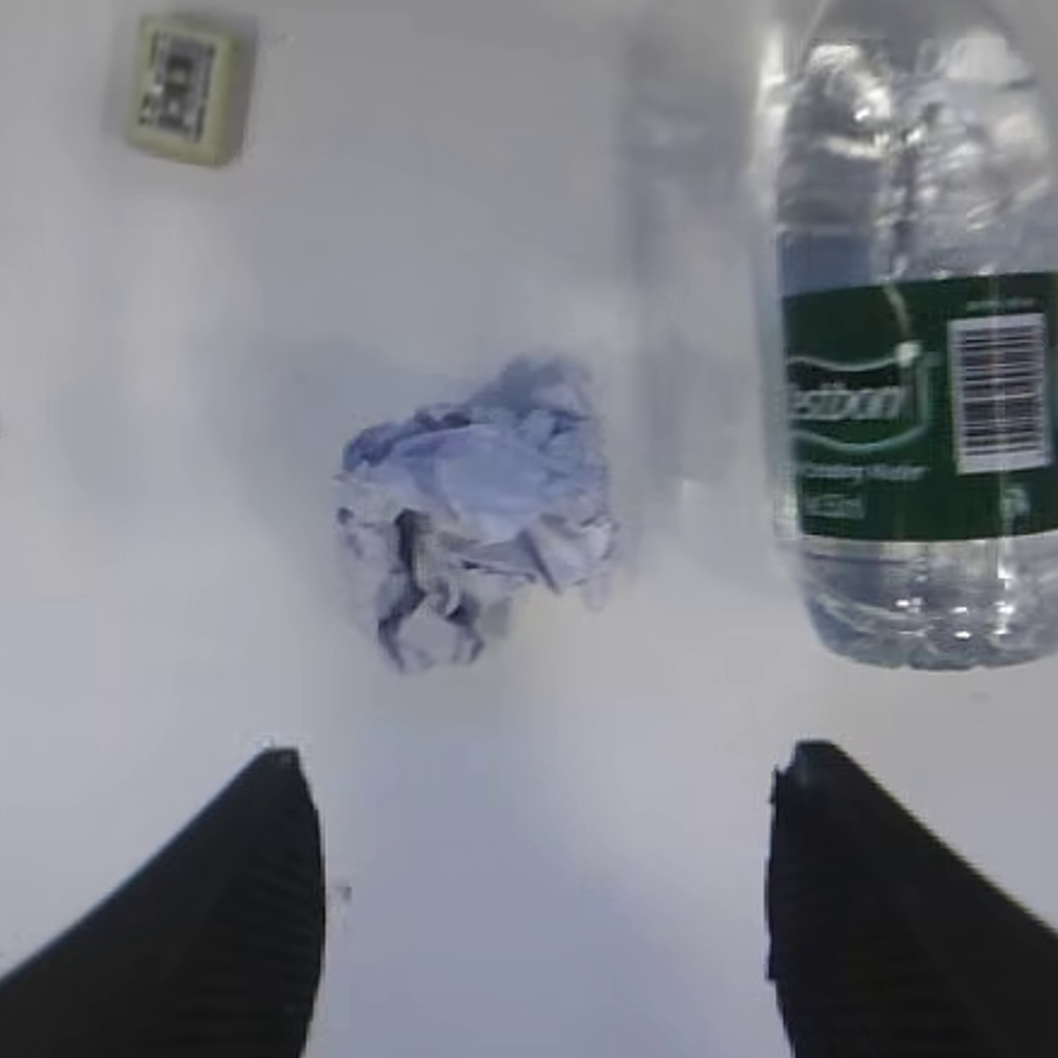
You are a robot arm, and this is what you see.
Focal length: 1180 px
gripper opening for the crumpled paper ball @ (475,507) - 0.07 m
